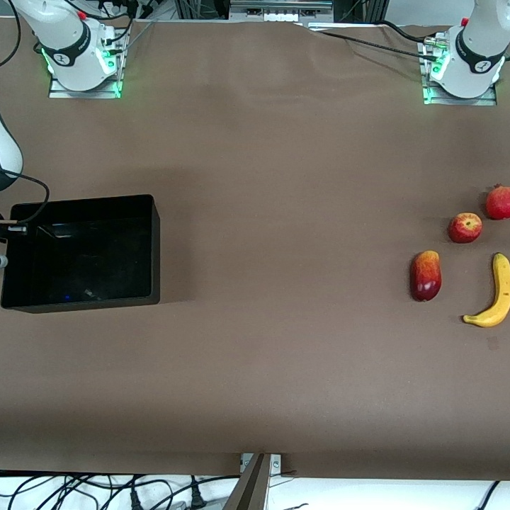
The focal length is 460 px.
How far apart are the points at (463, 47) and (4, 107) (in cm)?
120.9
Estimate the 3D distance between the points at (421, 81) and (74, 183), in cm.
96.5
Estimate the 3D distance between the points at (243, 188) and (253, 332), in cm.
36.5
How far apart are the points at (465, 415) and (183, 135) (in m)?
0.952
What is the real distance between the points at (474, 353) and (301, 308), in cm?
40.1
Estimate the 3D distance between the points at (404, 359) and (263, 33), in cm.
96.1
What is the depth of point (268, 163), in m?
1.192
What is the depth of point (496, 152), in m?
1.200
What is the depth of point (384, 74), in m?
1.277
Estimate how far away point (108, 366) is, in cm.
102.7
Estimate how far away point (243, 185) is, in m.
1.174
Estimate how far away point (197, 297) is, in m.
1.078
